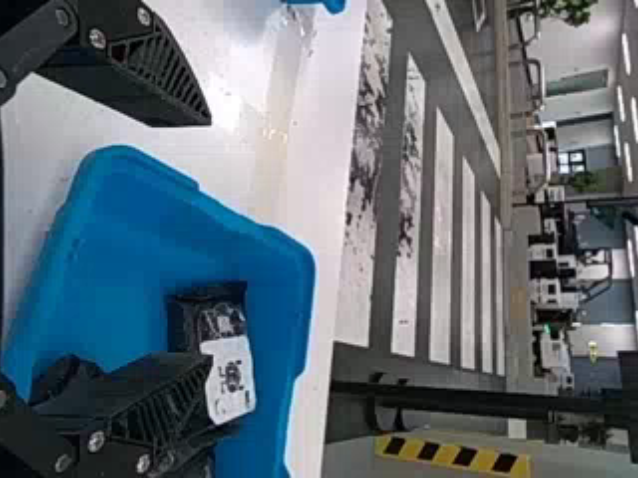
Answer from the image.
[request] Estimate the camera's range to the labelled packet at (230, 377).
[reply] About 0.38 metres.
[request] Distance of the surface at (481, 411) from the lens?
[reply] About 1.60 metres.
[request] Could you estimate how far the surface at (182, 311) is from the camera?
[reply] About 0.36 metres.
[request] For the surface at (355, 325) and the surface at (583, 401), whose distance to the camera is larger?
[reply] The surface at (355, 325).
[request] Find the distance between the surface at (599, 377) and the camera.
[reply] About 8.87 metres.
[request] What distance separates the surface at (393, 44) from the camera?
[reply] About 2.96 metres.
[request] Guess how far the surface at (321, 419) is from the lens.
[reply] About 0.56 metres.
